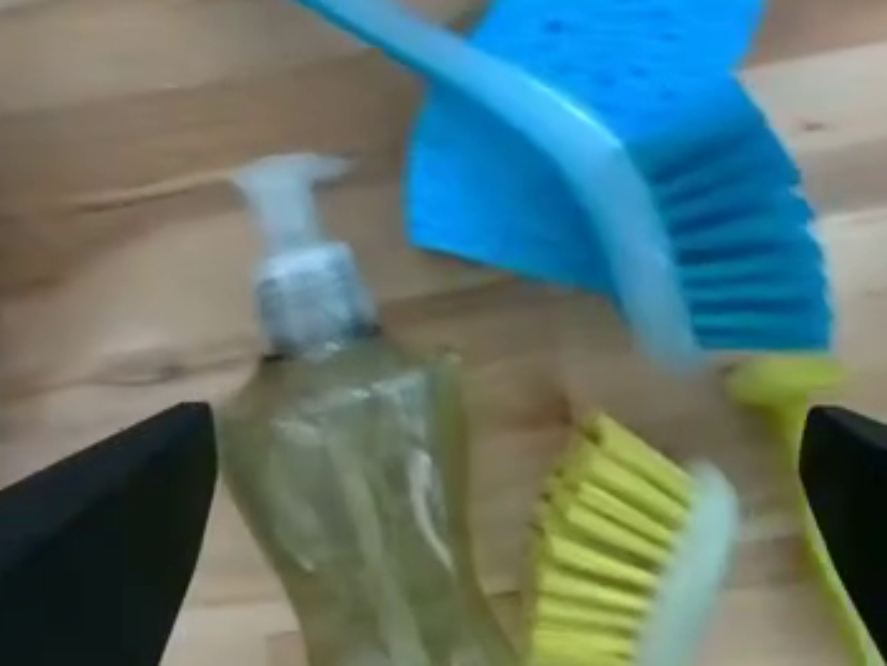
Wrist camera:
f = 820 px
Input: How far away along the pointing direction is the bottle at (358, 503) from the gripper fingertips?
Options: 0.059 m | 0.110 m | 0.031 m | 0.205 m
Output: 0.059 m
Input: The blue sponge at (621, 23): nearer than 0.3 m to the end effector's fingertips?
Options: Yes | No
Output: Yes
Input: Which way is the blue brush at (722, 252) from the fingertips, left or right, and how far?
Options: 0.052 m to the right | 0.052 m to the left
Output: 0.052 m to the right
